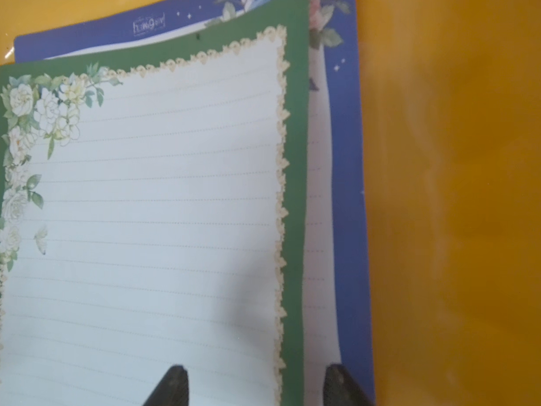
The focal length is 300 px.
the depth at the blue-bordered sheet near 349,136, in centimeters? 10.5 centimeters
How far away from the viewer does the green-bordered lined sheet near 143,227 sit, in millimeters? 124 millimeters
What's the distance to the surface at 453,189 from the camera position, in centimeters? 9.7 centimeters
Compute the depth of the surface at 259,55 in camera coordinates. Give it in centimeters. 11.4 centimeters
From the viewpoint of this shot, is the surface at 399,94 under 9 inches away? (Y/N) Y
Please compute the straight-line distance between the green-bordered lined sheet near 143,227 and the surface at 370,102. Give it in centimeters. 10.0 centimeters
